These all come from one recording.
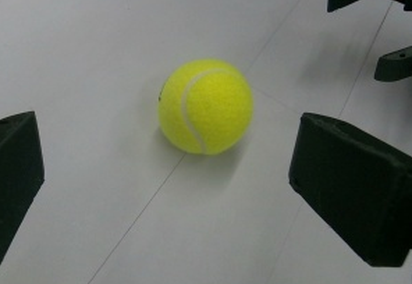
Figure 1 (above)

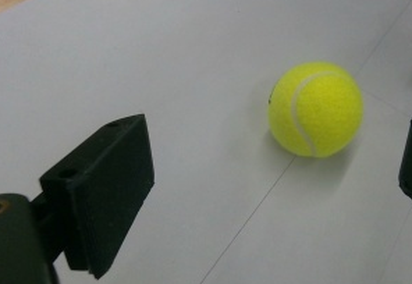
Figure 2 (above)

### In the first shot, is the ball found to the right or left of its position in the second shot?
left

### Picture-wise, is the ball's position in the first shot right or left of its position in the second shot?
left

